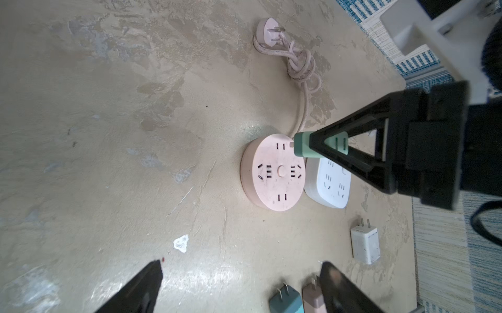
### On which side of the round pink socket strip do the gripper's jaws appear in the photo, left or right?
left

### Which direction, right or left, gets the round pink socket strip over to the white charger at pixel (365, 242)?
right

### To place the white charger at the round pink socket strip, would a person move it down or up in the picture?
up

